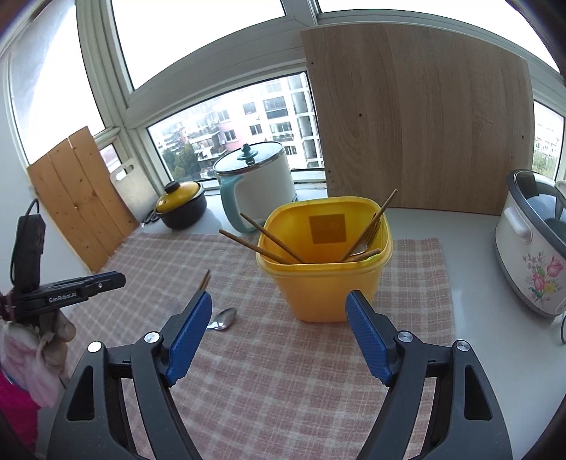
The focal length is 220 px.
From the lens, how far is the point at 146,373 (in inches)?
2.08

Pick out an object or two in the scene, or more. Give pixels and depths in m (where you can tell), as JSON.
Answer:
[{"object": "floral rice cooker", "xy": [531, 248]}, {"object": "yellow utensil holder", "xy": [323, 269], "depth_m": 0.193}, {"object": "fork", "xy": [369, 235], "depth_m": 0.254}, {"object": "metal spoon", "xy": [222, 318], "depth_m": 0.325}]

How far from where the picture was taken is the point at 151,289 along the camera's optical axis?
0.428m

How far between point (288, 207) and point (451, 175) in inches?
14.66

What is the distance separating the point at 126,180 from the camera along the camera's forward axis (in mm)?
640

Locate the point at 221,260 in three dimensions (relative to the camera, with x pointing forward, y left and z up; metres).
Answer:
(0.446, 0.121, -0.052)

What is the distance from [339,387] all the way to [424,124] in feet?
1.536

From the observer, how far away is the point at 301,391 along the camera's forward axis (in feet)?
0.727

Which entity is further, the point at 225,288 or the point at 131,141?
the point at 131,141

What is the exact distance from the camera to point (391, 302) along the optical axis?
283 mm

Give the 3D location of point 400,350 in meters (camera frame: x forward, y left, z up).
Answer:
(0.067, -0.047, -0.045)

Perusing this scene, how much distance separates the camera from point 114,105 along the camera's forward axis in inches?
20.59

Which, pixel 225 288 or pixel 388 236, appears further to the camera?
pixel 225 288

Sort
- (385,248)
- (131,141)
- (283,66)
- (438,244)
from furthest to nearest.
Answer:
(131,141) > (283,66) > (438,244) > (385,248)

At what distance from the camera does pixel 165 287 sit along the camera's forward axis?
16.66 inches

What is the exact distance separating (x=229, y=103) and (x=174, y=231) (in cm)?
41.0

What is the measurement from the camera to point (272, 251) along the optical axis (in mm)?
256

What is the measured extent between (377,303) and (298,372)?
0.151 m
